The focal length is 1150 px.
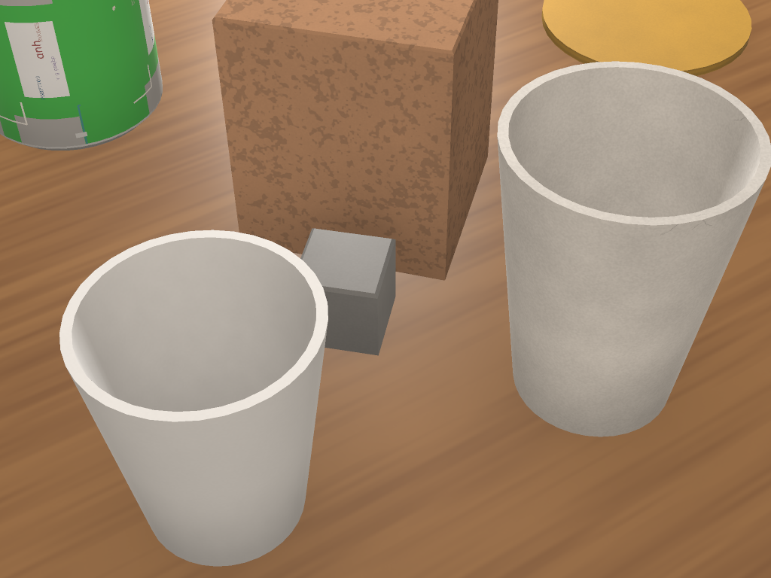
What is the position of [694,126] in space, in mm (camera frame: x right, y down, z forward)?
(90, -47, 335)

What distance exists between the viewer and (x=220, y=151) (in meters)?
0.467

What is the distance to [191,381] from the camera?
1.119 feet

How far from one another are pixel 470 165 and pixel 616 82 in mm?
92

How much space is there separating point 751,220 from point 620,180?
10.0cm

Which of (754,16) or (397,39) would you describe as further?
(754,16)

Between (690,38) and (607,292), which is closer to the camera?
(607,292)

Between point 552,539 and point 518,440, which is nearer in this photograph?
point 552,539

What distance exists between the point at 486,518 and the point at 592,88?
0.428 feet

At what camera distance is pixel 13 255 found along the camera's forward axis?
42.3 cm

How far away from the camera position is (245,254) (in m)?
0.314

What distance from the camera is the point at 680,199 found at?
0.350m

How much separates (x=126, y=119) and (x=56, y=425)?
151 millimetres

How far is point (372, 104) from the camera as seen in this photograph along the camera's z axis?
1.201 feet

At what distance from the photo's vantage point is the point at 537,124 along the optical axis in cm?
33.6

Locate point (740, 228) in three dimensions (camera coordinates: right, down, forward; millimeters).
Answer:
(94, -16, 304)

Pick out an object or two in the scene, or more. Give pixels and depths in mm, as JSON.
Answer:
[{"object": "cup", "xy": [614, 272], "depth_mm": 300}]

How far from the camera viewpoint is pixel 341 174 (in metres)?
0.389
